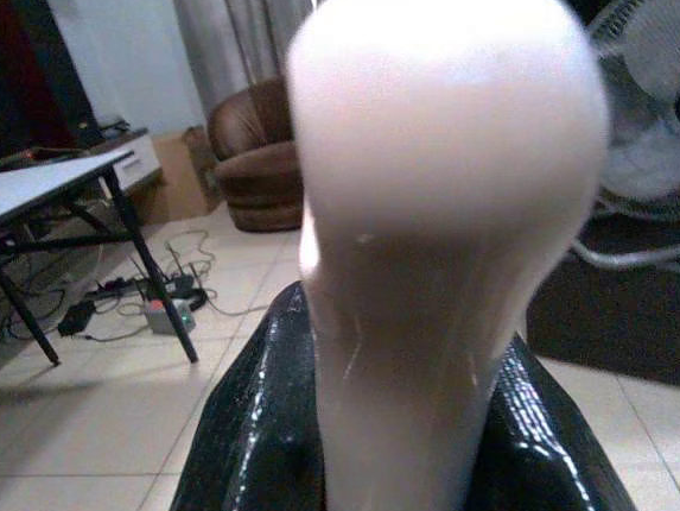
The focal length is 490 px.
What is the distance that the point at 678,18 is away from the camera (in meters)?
0.779

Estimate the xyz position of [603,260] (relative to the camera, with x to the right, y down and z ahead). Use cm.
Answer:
(48.5, 1.0, 89.9)

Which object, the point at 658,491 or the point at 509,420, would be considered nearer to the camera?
the point at 509,420

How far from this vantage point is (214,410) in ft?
0.205

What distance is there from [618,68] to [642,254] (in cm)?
33.0

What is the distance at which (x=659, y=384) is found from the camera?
3.245 ft

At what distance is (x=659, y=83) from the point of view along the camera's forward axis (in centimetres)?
80.9

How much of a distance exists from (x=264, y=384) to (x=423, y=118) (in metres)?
0.037

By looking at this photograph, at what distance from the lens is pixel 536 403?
0.061 metres

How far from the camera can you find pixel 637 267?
0.896 metres

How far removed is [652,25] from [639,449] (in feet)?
2.390

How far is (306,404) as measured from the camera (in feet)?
0.196

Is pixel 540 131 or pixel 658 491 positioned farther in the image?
pixel 658 491

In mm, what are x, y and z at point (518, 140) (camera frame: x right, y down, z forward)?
(18, -11, 48)

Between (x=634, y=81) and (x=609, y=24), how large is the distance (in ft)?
0.342

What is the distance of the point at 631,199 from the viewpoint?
884mm

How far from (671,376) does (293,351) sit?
114.3cm

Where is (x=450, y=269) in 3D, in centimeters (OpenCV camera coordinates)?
(1.2, 0.1, 5.2)

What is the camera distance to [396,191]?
0.049 m
